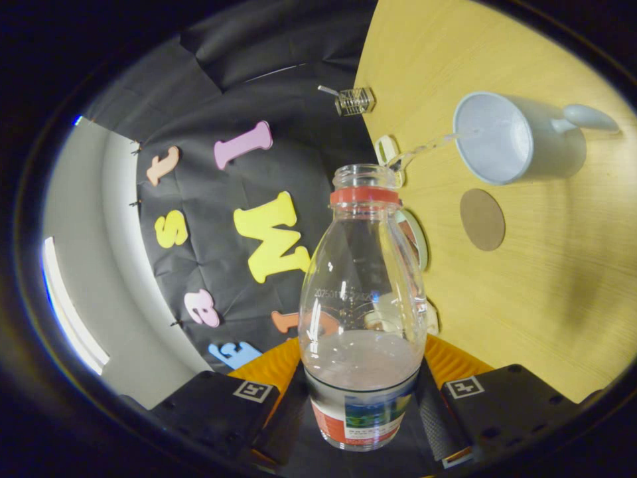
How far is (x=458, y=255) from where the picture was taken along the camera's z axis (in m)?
0.315

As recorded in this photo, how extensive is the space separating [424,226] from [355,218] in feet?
1.360

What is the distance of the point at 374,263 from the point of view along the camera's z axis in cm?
8.0

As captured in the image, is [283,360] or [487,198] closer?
[283,360]

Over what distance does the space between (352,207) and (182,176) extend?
107.7 centimetres

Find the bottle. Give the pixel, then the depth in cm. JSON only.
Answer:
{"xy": [362, 299], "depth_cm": 7.6}

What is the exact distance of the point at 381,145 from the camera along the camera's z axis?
49.7cm

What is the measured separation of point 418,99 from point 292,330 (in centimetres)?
99.4

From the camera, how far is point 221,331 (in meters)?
0.891

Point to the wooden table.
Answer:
[565,292]

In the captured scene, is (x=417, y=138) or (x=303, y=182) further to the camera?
(x=303, y=182)

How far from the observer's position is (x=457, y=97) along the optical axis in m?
0.163

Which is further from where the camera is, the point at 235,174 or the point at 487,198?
the point at 235,174

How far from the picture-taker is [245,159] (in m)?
0.812

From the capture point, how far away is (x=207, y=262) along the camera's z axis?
87.8cm

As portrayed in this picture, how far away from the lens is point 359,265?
0.080 meters

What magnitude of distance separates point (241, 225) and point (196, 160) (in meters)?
0.449

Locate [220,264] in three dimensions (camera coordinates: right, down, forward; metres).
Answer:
(-0.440, 0.125, 0.873)

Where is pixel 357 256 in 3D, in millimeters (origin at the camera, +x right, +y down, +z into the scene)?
(15, 8, 82)
